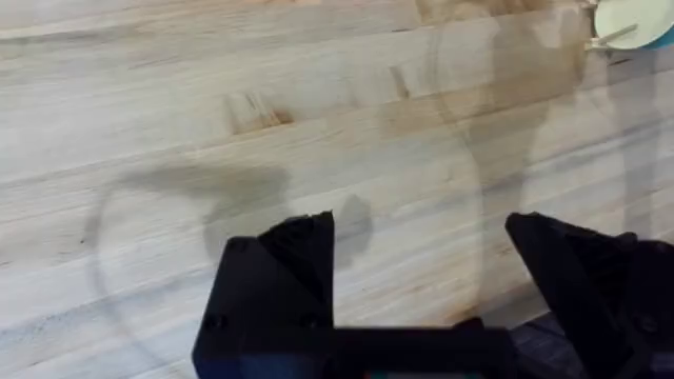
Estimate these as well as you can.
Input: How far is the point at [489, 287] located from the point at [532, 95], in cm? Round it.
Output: 30 cm
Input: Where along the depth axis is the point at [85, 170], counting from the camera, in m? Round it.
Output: 0.40 m
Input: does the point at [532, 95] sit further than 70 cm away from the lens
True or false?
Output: False
